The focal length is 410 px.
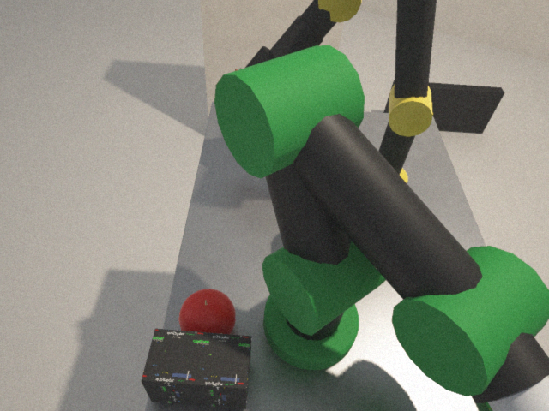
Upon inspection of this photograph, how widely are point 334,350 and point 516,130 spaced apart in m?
2.387

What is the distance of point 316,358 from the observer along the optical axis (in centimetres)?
53.6

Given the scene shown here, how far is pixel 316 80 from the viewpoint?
1.222ft

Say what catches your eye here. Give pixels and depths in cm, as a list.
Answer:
- box (198, 368): 47.6 cm

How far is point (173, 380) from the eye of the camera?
0.465 m

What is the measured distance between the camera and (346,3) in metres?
0.637

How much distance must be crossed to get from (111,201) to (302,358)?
1.520 m

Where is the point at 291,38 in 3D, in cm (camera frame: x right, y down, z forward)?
(2.8, -27.8, 67.2)

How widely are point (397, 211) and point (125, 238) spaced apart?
1.520 metres

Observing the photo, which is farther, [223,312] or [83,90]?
[83,90]

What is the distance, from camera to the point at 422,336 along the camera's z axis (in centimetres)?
39.7

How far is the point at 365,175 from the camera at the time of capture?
376mm

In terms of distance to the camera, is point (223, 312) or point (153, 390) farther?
point (223, 312)

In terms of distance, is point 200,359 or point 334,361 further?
point 334,361

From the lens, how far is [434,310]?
366 mm

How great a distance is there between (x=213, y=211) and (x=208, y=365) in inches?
12.51

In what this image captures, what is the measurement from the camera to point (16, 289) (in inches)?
59.42

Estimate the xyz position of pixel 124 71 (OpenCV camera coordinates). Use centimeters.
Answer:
(-94.5, -84.8, 255.9)
